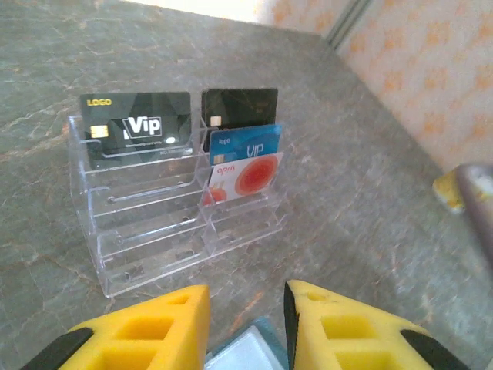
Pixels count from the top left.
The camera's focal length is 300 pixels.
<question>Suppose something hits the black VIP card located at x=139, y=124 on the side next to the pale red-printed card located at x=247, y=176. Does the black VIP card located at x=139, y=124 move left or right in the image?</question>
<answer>Left</answer>
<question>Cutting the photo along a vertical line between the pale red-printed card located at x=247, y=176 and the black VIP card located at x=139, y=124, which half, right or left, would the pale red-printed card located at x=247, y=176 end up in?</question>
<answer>Right</answer>
